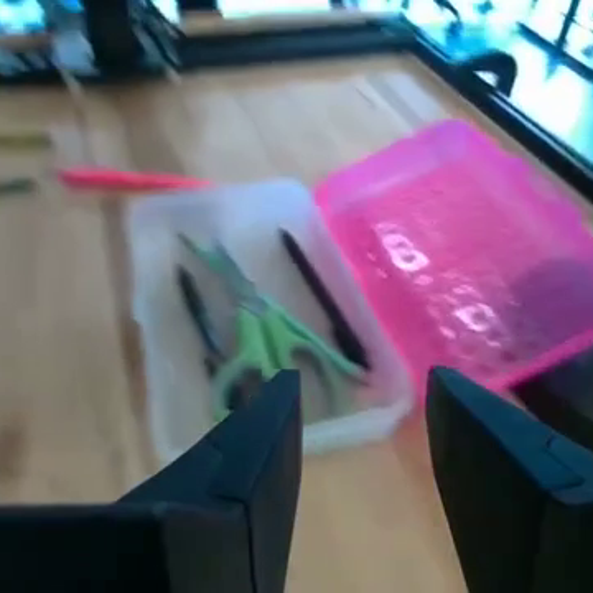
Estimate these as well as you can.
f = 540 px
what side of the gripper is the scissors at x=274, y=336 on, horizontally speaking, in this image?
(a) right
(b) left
b
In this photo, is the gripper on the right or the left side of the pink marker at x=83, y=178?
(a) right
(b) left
a
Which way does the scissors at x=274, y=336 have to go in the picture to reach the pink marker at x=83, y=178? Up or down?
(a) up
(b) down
a
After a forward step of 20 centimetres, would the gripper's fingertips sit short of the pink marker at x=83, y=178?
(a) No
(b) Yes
b
